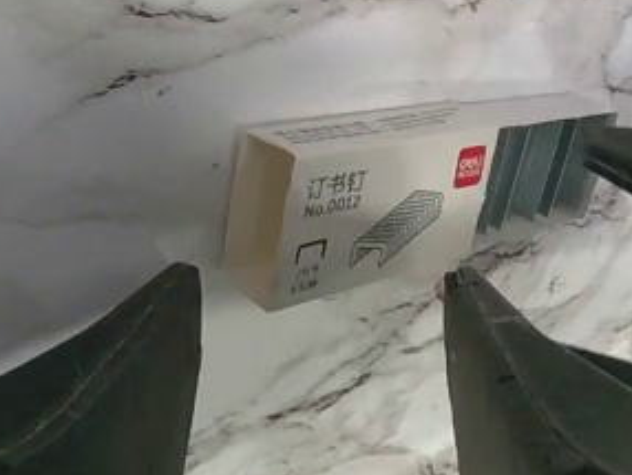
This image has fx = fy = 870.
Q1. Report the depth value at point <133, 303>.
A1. approximately 12.4 centimetres

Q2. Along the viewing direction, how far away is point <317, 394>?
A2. approximately 20.5 centimetres

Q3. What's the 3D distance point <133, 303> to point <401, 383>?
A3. approximately 11.6 centimetres

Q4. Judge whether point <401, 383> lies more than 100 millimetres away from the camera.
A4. yes

